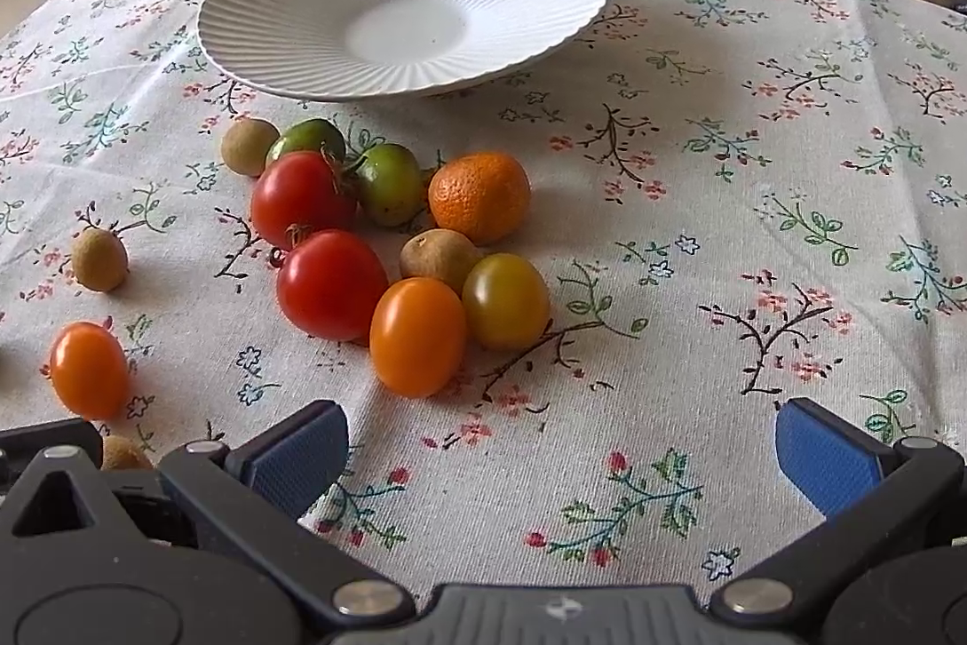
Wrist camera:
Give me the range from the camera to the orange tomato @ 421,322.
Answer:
19.5 cm
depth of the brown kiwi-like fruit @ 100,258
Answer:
21.4 cm
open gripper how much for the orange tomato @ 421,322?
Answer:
3.0 cm
